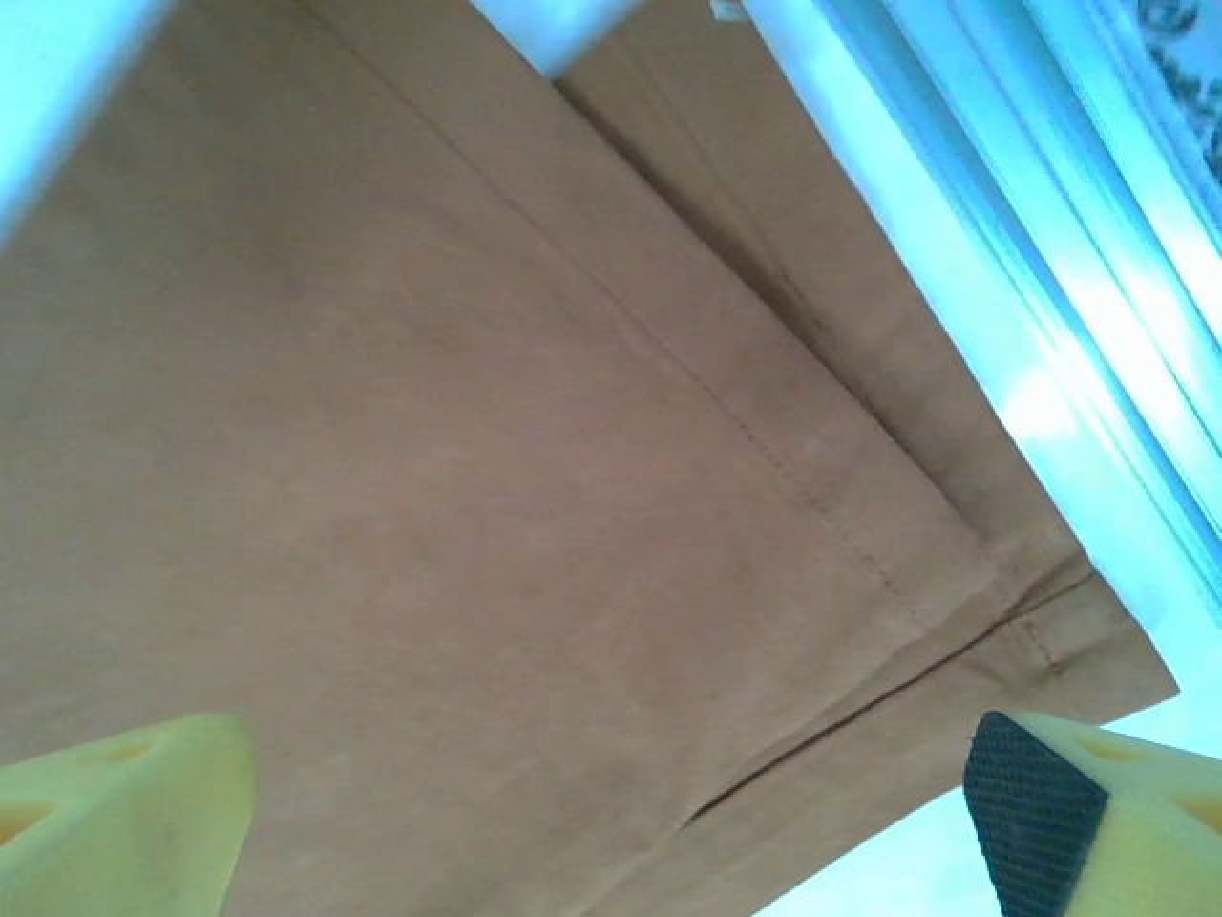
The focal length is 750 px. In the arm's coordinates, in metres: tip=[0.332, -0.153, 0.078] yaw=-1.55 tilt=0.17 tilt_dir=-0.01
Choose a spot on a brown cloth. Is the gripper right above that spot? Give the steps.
Brown cloth: pixel (413, 457)
Spot straight below the gripper: (610, 539)
Gap right in the image ≈ -0.041 m
Gap up in the image ≈ 0.019 m
Image right, in the arm's axes = (cos(yaw), sin(yaw)) = (cos(-1.55), sin(-1.55)) = (0.021, -1.000)
Image up, in the arm's axes = (-sin(yaw), cos(yaw)) = (1.000, 0.021)
Move = gap right × image right + gap up × image up = -0.041 × (0.021, -1.000) + 0.019 × (1.000, 0.021) = (0.018, 0.041) m
New position = tip + move = (0.332, -0.153) + (0.018, 0.041) = (0.350, -0.112) m
Length of the move = √(0.018² + 0.041²) = 0.045 m
Lined up (within 0.02 m)? 0.045 ≥ 0.02, so no
